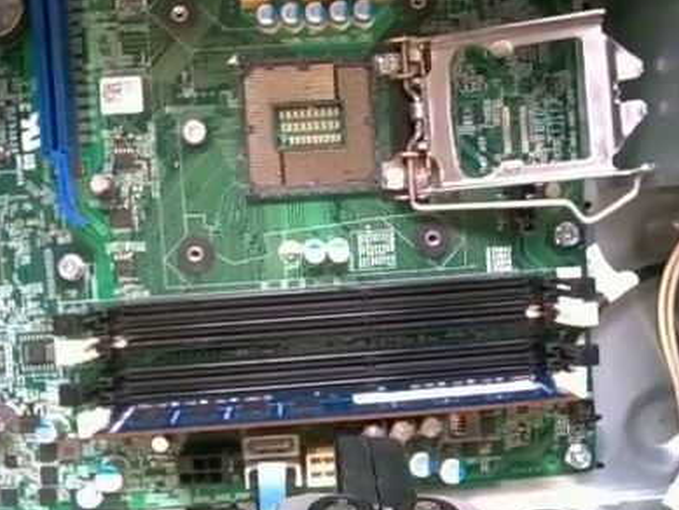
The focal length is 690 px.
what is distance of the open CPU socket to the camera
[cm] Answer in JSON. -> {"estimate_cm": 22}
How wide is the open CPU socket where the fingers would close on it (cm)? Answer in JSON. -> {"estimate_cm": 4}
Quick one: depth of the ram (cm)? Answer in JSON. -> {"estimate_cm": 20}
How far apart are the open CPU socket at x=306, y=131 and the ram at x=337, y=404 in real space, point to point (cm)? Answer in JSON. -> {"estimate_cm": 8}
